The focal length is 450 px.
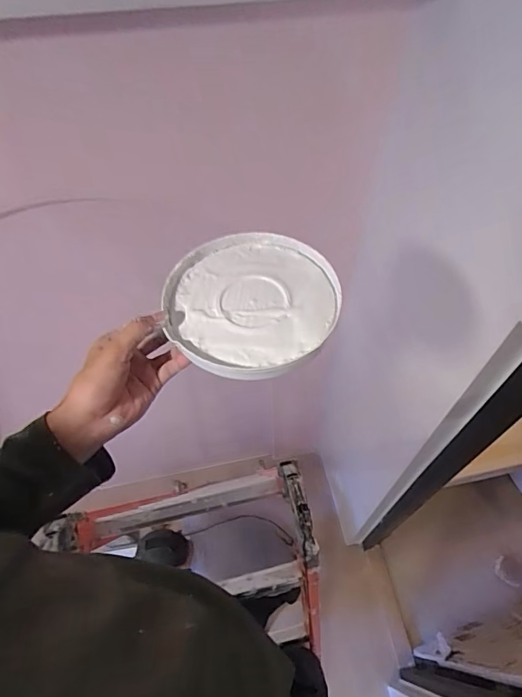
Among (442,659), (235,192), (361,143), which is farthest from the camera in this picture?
(442,659)

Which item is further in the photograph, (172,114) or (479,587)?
(479,587)

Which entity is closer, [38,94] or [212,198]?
[38,94]

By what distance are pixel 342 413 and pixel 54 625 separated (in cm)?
165.7

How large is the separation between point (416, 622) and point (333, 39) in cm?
238.9

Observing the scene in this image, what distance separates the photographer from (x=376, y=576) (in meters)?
2.303

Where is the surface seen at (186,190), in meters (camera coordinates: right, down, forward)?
(-0.182, -0.393, 1.198)

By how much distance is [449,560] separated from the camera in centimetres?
219.8

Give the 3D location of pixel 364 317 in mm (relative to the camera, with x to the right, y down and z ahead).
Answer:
(336, -92, 1432)

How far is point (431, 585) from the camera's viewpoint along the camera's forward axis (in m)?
2.159

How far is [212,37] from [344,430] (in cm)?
148.8

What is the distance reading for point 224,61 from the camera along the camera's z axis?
88.0 centimetres

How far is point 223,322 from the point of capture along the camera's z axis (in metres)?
0.447

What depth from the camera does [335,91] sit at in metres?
0.960

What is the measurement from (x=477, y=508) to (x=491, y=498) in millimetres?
114

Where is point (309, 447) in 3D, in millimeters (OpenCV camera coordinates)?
(238, 486, 2134)

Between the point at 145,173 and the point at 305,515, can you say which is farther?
the point at 145,173

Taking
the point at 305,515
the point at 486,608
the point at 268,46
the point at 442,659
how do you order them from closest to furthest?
the point at 305,515 → the point at 268,46 → the point at 442,659 → the point at 486,608

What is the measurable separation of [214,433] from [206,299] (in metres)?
1.715

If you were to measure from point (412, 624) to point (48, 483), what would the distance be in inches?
91.12

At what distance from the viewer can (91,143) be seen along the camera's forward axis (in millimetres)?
1058

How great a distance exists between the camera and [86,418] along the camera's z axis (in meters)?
0.407

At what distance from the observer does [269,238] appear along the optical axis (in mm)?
499
